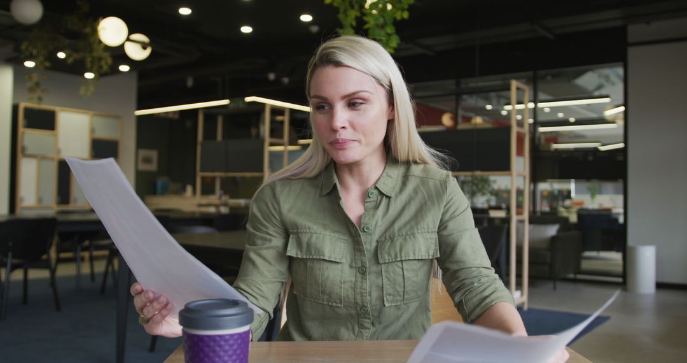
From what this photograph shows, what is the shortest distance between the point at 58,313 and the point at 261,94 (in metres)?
6.50

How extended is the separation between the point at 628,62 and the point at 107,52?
24.6ft

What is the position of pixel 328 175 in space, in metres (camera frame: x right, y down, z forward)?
(-0.04, -0.02, 1.59)

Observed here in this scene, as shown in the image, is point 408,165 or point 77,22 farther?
point 77,22

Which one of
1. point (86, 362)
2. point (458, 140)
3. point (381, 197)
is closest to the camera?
point (381, 197)

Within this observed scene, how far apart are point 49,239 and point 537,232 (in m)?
6.26

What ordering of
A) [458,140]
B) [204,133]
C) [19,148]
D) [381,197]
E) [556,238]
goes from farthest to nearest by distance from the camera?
[204,133]
[19,148]
[556,238]
[458,140]
[381,197]

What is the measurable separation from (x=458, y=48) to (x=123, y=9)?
5346 mm

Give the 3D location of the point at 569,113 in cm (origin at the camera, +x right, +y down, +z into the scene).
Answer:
(357, -108, 916)

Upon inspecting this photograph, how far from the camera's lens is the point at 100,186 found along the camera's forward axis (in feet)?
2.84

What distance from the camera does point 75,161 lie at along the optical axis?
0.88m

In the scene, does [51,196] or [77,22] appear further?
[51,196]

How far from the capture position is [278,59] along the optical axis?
9.89 metres

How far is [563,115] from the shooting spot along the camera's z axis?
920 centimetres

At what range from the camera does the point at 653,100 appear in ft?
27.6

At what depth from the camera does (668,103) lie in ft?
27.3

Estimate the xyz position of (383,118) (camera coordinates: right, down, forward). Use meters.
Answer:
(0.10, -0.16, 1.48)

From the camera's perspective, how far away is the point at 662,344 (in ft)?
16.2

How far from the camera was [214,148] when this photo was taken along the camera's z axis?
29.5ft

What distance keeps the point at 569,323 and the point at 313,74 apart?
17.0 feet

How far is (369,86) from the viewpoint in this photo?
1.43 meters

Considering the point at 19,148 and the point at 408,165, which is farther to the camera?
the point at 19,148

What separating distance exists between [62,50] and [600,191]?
8.06 m
